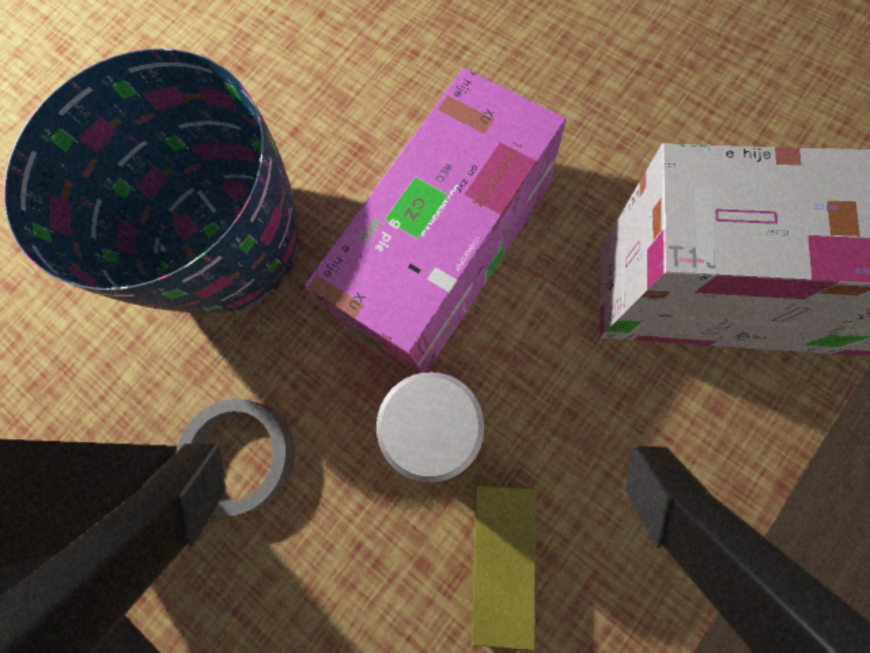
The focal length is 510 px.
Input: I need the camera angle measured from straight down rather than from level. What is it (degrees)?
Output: 15 degrees
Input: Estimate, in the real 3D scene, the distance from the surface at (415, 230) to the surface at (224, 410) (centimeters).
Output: 23.2 cm
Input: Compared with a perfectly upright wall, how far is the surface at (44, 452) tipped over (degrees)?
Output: 0 degrees
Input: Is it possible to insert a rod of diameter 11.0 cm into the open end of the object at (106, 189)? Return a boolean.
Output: true
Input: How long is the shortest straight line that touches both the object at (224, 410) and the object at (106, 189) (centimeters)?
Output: 7.9 cm
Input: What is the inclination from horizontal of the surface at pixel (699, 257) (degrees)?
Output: 0 degrees
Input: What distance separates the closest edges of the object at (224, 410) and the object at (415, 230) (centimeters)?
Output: 10.1 cm
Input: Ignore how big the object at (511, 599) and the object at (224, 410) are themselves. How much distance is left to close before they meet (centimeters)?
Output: 16.2 cm
